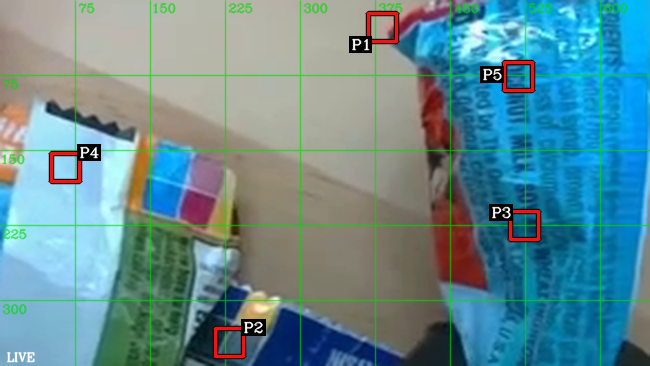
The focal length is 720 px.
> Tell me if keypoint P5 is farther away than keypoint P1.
Nope.
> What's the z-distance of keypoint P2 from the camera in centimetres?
I'd estimate 10.5 cm.
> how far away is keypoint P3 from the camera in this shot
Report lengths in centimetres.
It's about 8.1 cm away.
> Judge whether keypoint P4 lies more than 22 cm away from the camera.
Nope.
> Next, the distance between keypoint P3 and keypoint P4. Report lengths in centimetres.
Close to 5.8 cm.
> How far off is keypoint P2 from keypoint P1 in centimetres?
Around 5.0 cm, point to point.
